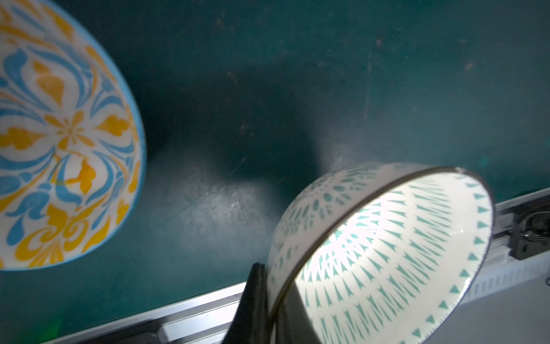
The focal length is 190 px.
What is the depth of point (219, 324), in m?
0.19
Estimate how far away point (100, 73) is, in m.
0.11
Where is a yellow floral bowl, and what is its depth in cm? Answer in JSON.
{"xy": [73, 138], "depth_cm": 12.4}
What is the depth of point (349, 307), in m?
0.12
